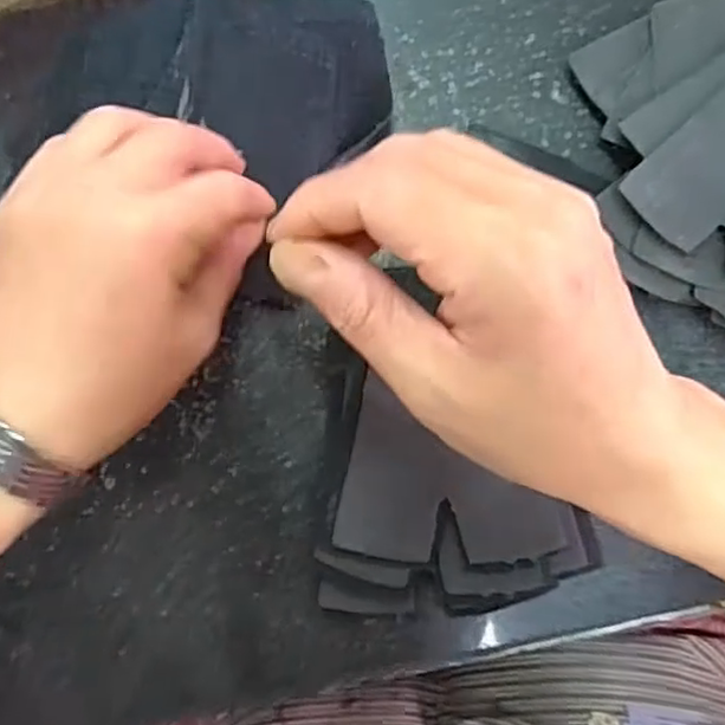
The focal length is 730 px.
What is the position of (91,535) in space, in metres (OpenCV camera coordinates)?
(-0.110, 0.068, 0.297)

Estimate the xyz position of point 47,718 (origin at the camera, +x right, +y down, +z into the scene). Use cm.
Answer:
(-12.3, 13.5, 29.4)

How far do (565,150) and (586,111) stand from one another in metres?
0.019

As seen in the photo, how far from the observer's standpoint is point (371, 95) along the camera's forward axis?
0.286 meters

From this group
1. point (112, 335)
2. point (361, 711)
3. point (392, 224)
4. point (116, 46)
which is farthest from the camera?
point (361, 711)

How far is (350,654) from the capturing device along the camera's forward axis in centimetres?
29.6

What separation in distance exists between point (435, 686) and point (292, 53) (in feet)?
1.012

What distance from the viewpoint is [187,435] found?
0.297 meters

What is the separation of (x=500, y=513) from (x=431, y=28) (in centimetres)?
20.1

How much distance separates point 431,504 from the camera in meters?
0.279

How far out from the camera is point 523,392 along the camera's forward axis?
0.177 meters

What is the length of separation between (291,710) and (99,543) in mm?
156

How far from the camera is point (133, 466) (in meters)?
0.297

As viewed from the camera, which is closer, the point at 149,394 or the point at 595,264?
the point at 595,264

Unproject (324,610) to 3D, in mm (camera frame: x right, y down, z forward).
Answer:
(-16, 92, 295)

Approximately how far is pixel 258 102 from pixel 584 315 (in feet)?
0.503

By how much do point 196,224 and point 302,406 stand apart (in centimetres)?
11.2

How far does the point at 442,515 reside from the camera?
0.283 metres

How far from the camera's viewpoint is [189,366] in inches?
8.71

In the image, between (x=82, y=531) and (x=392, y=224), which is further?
(x=82, y=531)

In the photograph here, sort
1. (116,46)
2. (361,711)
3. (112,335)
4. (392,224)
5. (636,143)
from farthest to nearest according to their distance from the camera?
(361,711) > (636,143) > (116,46) > (112,335) > (392,224)

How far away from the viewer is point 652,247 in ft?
0.937
